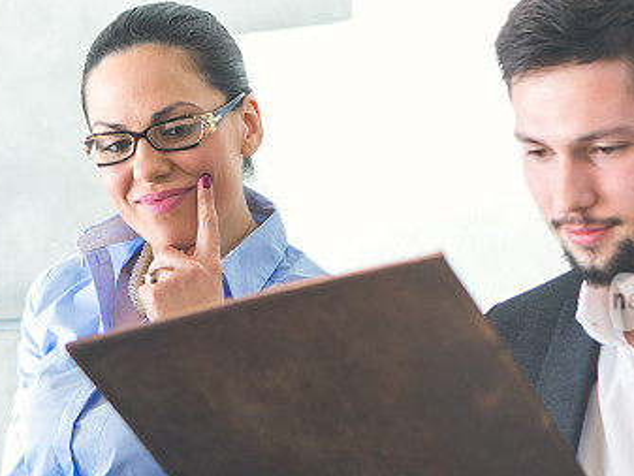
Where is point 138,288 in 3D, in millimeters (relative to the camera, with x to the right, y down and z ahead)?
(-234, 66, 2111)

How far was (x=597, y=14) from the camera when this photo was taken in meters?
1.69

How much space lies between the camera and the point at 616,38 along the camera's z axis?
5.55 feet

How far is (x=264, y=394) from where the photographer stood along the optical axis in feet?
3.81

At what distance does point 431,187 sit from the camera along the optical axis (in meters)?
2.55

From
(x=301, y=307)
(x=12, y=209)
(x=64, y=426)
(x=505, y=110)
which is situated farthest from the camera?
(x=12, y=209)

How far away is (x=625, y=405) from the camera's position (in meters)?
1.75

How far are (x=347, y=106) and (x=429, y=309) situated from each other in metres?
1.59

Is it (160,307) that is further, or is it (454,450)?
(160,307)

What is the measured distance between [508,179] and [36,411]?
835 millimetres

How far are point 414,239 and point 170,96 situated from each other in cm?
61

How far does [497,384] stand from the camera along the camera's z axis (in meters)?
1.07

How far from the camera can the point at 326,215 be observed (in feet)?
8.63

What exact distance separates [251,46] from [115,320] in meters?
0.80

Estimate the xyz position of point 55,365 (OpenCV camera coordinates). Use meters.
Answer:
(-0.34, 0.17, 2.10)

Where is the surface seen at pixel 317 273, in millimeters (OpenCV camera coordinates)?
(0, 47, 2116)

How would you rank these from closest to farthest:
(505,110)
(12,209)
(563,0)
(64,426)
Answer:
(563,0), (64,426), (505,110), (12,209)

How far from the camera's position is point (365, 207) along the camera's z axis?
2.60 m

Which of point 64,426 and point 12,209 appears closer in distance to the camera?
point 64,426

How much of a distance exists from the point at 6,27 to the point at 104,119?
224cm

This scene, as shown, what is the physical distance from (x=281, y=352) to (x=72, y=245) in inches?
119

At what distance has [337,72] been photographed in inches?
104

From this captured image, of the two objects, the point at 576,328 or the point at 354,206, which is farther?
the point at 354,206
